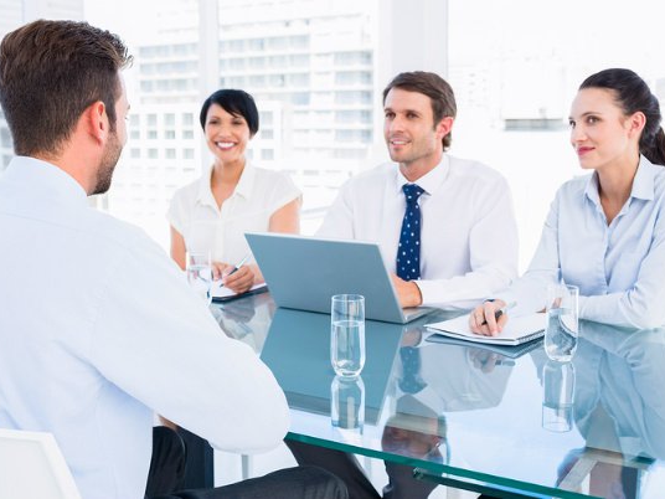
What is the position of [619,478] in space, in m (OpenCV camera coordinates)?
(0.41, 0.33, 1.20)

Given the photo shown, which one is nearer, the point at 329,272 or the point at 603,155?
the point at 329,272

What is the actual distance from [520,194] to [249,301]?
194cm

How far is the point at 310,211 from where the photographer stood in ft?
15.6

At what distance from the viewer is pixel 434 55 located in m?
4.14

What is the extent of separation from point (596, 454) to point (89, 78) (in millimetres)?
998

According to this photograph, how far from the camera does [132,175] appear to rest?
5.25m

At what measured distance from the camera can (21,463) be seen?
3.40ft

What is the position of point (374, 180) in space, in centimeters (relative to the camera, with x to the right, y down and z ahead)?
(15, -25, 298)

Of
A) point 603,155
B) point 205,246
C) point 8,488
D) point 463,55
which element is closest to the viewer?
point 8,488

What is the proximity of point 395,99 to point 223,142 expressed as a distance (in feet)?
2.51

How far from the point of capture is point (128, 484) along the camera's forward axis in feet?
4.21

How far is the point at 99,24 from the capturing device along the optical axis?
506cm

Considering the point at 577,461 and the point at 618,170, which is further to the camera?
the point at 618,170

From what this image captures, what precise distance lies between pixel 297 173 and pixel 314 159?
138mm

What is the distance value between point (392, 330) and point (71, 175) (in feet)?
3.25

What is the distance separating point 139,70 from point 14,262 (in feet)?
13.6

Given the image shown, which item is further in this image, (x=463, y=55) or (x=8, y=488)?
(x=463, y=55)

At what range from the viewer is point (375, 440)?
4.45 feet

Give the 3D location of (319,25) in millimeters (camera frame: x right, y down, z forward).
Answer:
(-72, -1238, 4566)

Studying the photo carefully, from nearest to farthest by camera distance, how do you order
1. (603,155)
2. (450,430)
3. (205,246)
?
(450,430) → (603,155) → (205,246)

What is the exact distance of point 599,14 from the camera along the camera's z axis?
365cm

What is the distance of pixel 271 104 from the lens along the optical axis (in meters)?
4.78
